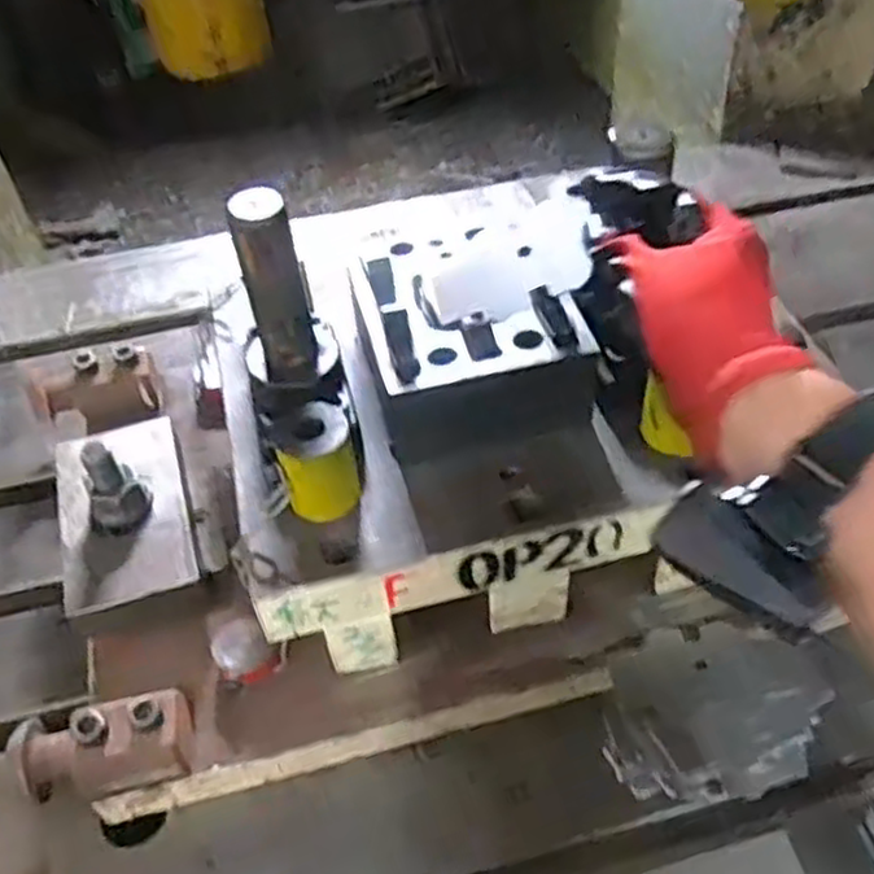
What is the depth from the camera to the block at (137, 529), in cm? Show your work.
Edge pixels: (94, 435), (136, 603)
Actual span across the line of sight ≈ 11.2 cm
Span in the image = √((136 − 94)² + (603 − 435)²) = 173 px
Focal length ≈ 890 px
Depth = focal length × actual span ÷ span in the image = 890 × 11.2 ÷ 173 = 57.6 cm
